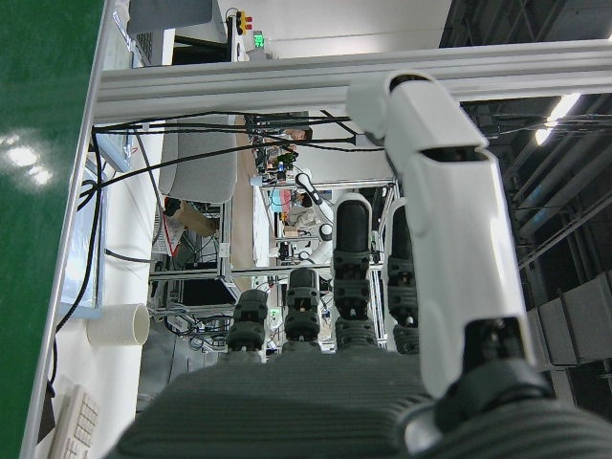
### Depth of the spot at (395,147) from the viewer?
10.5 cm

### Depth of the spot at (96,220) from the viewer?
57.8 cm

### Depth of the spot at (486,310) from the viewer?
8.2 cm

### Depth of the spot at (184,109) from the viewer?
52.9 cm

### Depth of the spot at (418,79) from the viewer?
10.9 cm

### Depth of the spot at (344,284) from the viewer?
20.7 cm

